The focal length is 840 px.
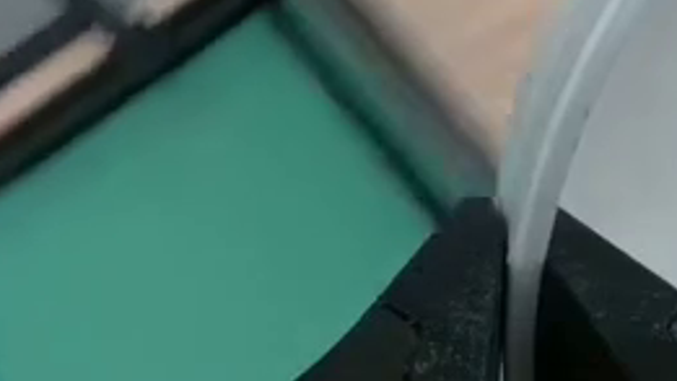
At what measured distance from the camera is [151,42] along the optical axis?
1.359ft

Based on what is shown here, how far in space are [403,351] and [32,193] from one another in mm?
397

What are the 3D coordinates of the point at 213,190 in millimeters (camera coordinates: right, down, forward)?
(-59, -1, 421)

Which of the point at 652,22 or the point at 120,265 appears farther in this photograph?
the point at 120,265

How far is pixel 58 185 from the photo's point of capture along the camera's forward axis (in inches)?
17.01

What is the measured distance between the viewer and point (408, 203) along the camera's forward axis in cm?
40.5

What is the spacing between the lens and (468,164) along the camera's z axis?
233 millimetres

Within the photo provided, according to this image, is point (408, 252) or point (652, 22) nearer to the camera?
point (652, 22)

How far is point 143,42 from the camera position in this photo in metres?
0.413

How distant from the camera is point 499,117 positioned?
0.816 feet

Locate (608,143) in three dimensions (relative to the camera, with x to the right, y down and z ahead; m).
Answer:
(0.037, -0.006, 0.111)

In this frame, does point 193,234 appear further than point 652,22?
Yes

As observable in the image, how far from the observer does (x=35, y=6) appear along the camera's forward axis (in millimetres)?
1377

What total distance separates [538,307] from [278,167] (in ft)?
1.102

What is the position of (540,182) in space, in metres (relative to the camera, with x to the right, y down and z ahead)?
(0.021, -0.001, 0.086)

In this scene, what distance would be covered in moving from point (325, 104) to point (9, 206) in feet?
0.532

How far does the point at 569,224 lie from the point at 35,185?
1.252 ft

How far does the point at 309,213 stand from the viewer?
1.348 feet

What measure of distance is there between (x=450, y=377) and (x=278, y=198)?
13.93 inches

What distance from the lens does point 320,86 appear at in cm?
42.5

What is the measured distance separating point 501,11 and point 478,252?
0.185 meters
